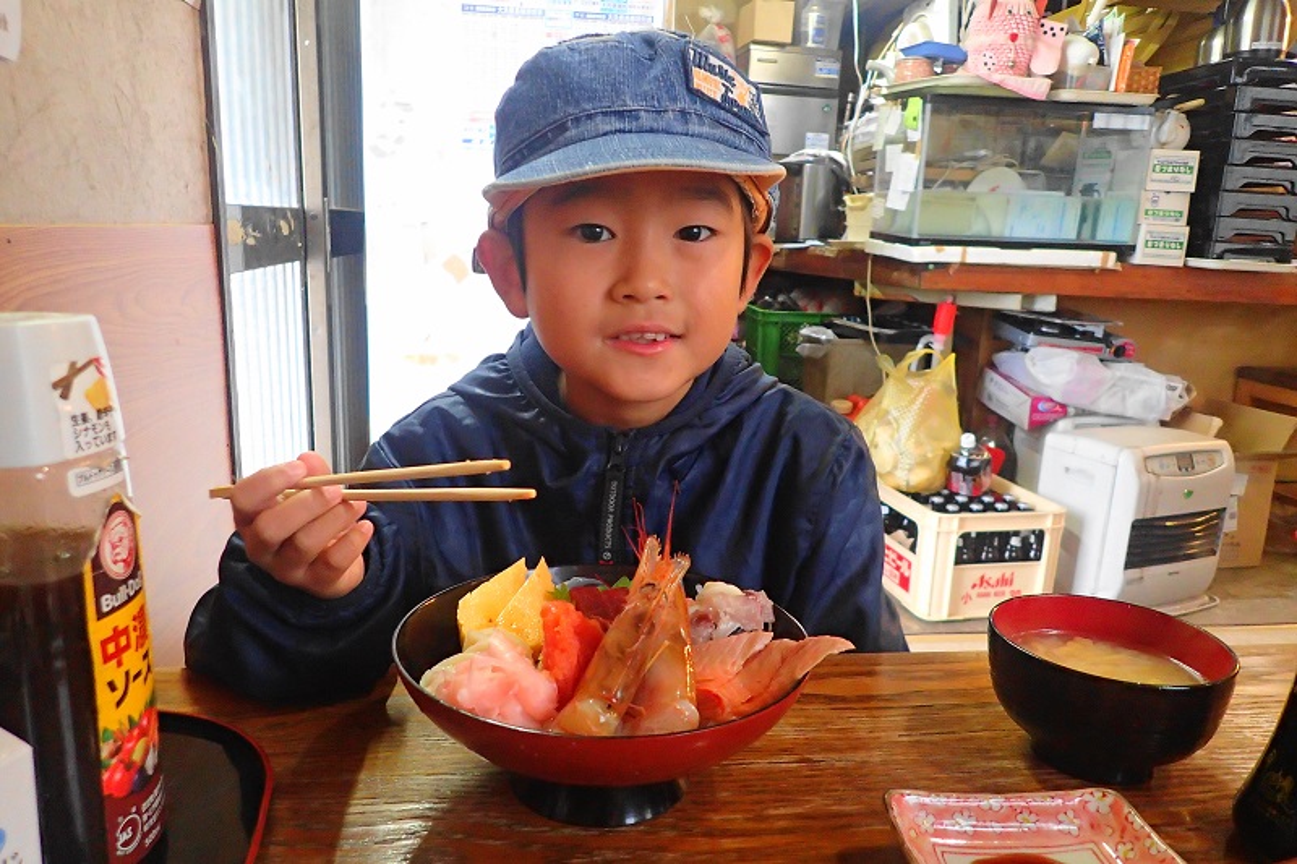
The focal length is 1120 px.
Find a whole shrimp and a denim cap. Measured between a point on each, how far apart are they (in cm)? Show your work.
Whole shrimp: pixel (626, 647), depth ≈ 51.3 cm
Denim cap: pixel (628, 117), depth ≈ 71.1 cm
Gap across the image ≈ 29.9 cm
Depth gap = 71.1 − 51.3 = 19.8 cm
Straight-line distance = √(gap across the image² + depth gap²) = √(29.9² + 19.8²) = 35.9 cm
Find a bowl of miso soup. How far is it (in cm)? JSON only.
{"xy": [1108, 684], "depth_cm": 52.6}
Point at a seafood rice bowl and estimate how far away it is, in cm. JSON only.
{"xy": [568, 751], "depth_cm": 46.0}
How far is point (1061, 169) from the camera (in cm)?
209.5
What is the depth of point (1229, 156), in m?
1.966
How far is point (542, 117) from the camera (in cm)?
73.3
